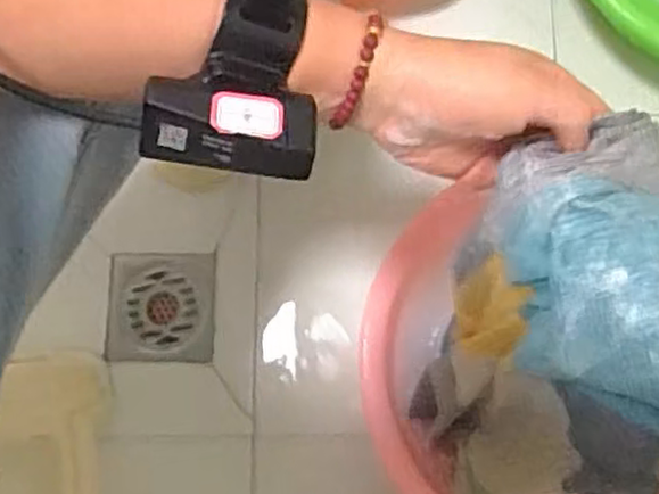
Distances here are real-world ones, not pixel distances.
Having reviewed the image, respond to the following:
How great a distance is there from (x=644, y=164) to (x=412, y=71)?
0.118m

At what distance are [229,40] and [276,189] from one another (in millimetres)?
467

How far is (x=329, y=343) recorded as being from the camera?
2.545 ft

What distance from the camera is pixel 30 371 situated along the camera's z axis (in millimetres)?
669

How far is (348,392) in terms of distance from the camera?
2.499ft

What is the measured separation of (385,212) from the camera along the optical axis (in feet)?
2.584

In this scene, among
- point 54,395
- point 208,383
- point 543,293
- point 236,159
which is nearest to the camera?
point 236,159

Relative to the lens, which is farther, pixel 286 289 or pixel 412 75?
pixel 286 289

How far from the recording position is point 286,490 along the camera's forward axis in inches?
29.97

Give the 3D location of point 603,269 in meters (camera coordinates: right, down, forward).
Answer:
(0.117, 0.009, 0.348)

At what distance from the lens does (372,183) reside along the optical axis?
789 mm

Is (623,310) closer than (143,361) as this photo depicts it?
Yes

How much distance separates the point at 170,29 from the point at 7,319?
172mm

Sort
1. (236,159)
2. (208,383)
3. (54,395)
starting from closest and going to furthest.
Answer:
(236,159), (54,395), (208,383)

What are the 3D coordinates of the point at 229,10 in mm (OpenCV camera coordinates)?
(-42, -99, 335)

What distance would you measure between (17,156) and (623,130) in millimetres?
283

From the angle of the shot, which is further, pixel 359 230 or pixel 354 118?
pixel 359 230

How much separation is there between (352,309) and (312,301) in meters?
0.039

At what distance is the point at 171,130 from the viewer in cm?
32.0

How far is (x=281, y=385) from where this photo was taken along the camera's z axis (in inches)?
30.56

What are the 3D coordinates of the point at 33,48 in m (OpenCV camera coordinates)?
(-0.116, -0.078, 0.319)

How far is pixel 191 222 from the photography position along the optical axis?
0.813m

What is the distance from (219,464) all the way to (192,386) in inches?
2.94
